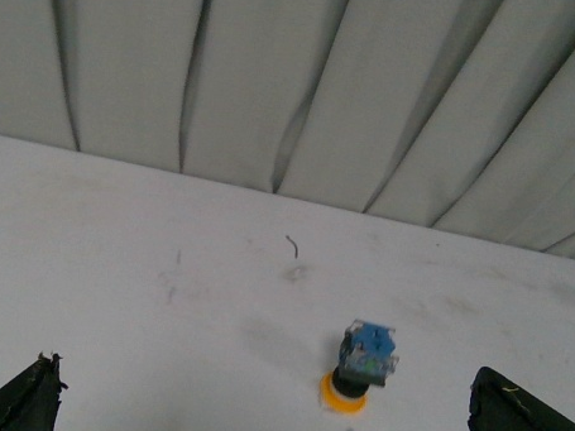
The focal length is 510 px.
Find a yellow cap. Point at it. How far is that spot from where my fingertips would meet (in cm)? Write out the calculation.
Where the fingertips would meet: at (258, 362), depth ≈ 10.2 cm
Yellow cap: at (332, 400), depth ≈ 39.9 cm
Ahead = object depth - fingertip depth = 39.9 - 10.2 = 29.7 cm
Right of the fingertips ≈ 8.5 cm
Down from the fingertips ≈ 9.3 cm
Straight-line distance = sqrt(ahead^2 + right^2 + down^2) = sqrt(29.7^2 + 8.5^2 + 9.3^2) = 32.3 cm
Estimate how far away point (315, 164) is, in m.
0.551
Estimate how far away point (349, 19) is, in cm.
42.5
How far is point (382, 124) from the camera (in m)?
0.498
